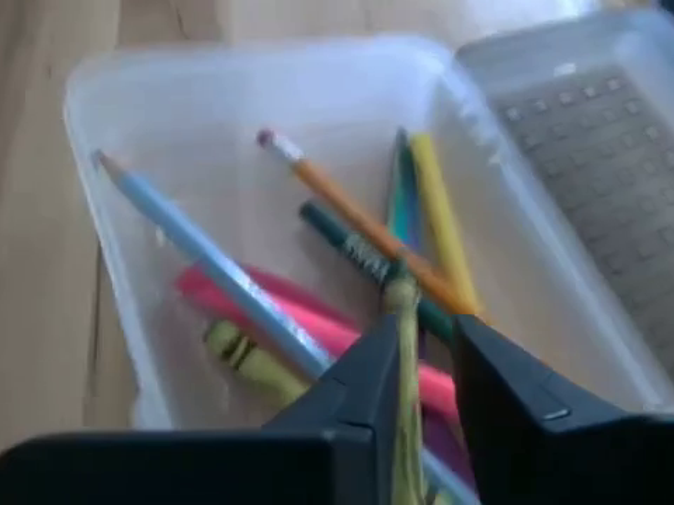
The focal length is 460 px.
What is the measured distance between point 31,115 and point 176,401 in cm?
11.1

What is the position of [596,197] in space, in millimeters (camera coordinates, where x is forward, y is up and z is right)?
(206, 27, 124)

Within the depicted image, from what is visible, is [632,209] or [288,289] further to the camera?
[632,209]

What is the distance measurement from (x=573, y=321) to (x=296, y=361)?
0.091 meters

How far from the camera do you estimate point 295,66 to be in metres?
0.159

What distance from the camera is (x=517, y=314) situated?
6.32 inches

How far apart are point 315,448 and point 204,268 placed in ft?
0.355

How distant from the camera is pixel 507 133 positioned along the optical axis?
211 millimetres

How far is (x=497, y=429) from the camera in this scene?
0.068 metres

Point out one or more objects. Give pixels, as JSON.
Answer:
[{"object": "olive-green stick", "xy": [402, 337]}]

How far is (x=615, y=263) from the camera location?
7.47 inches

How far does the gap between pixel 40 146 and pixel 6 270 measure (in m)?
0.045

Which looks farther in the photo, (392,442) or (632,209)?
(632,209)

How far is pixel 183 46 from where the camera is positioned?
0.638ft

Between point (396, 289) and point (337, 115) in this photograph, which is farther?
point (337, 115)

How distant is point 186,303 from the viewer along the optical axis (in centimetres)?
14.3

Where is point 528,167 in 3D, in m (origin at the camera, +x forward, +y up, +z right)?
(0.204, 0.040, 0.090)

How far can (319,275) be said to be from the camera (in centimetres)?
15.6
